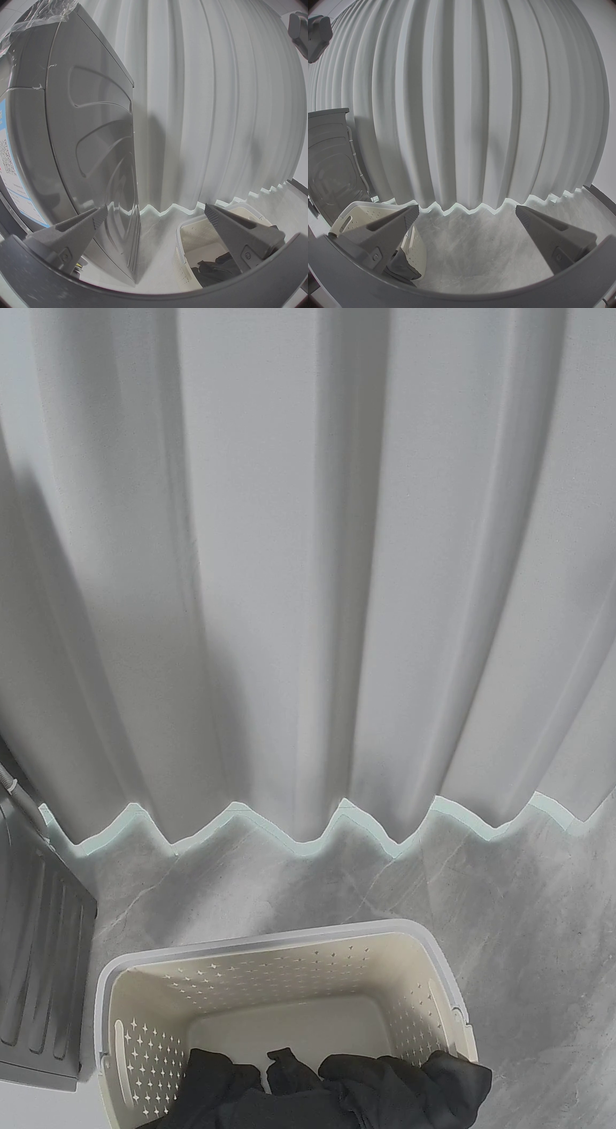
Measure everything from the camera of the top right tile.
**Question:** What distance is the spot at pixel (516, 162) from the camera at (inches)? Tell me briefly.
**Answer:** Roughly 26.9 inches from the viewpoint.

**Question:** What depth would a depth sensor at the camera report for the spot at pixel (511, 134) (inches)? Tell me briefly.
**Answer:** Close to 21.5 inches.

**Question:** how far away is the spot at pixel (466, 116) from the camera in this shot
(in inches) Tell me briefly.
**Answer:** The depth is 21.6 inches.

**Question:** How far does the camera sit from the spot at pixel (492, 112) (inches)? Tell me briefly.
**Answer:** Maybe 22.4 inches.

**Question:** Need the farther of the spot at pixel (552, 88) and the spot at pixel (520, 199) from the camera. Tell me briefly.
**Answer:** It would be the spot at pixel (520, 199).

